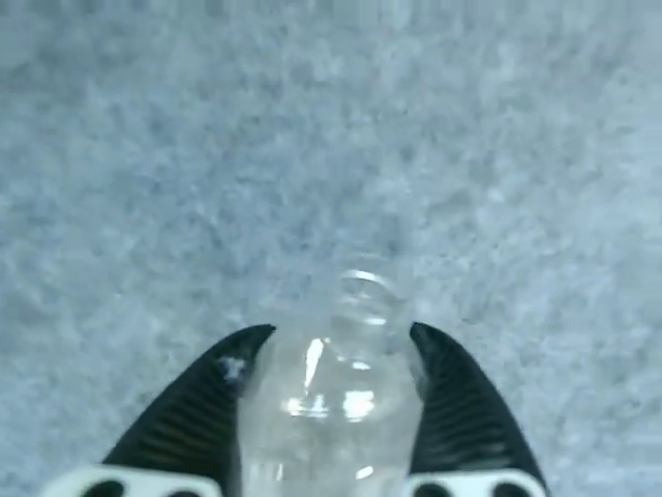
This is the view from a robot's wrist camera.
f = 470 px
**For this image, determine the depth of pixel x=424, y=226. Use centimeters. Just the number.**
11.6

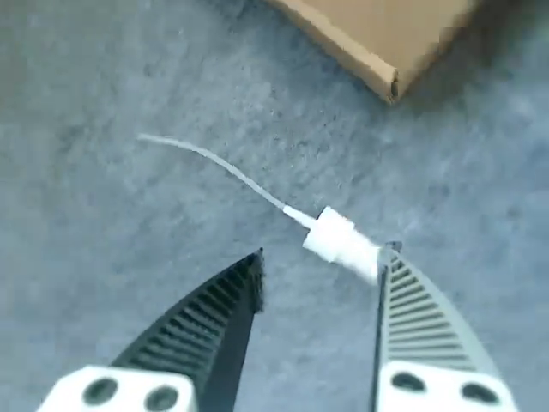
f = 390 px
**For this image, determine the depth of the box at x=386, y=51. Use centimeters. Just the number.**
18.4

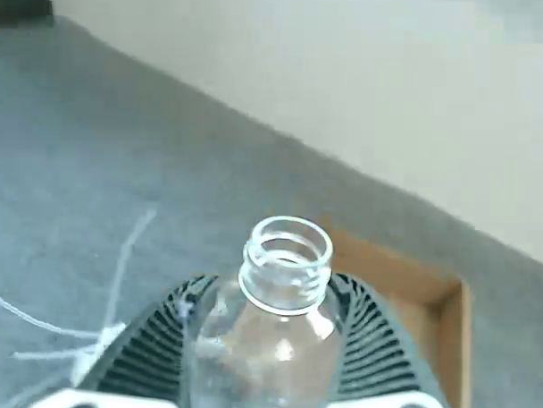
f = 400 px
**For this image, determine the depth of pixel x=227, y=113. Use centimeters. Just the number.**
54.5

